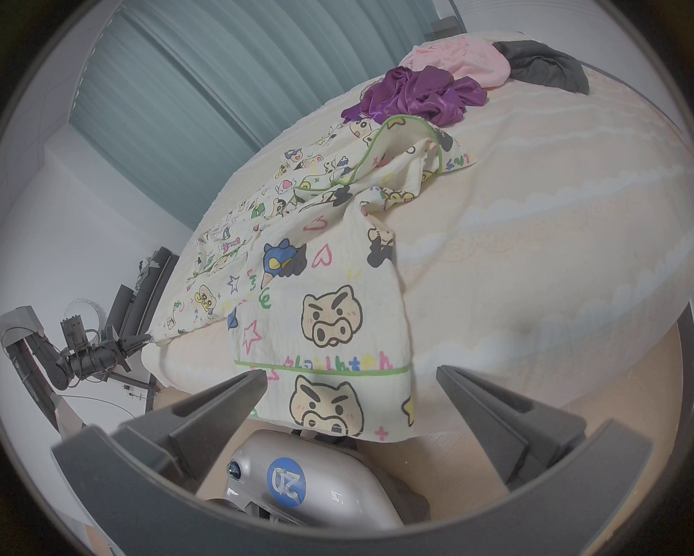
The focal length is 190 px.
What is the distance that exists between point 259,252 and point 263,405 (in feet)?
0.46

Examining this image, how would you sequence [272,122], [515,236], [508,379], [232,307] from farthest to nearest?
[272,122]
[232,307]
[515,236]
[508,379]

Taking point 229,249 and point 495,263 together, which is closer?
point 495,263

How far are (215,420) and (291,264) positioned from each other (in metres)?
0.14

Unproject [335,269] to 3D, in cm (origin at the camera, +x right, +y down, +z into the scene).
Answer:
(-0.8, -0.7, 13.9)

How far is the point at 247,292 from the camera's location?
7.94 inches

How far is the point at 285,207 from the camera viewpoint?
0.23 m

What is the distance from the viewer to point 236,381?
70 millimetres

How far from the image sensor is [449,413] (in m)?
0.08

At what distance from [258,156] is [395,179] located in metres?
1.15

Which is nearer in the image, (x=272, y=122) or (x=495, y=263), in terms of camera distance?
(x=495, y=263)

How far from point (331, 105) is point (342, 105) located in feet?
0.69

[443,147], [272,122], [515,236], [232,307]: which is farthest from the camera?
[272,122]

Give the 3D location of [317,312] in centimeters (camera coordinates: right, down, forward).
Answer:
(-2.0, 2.4, 13.0)

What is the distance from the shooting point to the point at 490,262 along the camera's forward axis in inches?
3.67

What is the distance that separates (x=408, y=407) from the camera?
0.09 m

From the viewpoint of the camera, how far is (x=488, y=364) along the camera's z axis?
2.92 inches

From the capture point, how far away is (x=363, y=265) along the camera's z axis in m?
0.13

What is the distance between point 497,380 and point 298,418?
4.78 inches

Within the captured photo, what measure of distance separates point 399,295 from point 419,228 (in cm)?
5.2

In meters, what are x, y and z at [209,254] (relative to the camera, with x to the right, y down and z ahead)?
(-0.314, -0.054, 0.368)

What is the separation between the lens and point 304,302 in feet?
0.46

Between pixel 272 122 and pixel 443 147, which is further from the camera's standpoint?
pixel 272 122
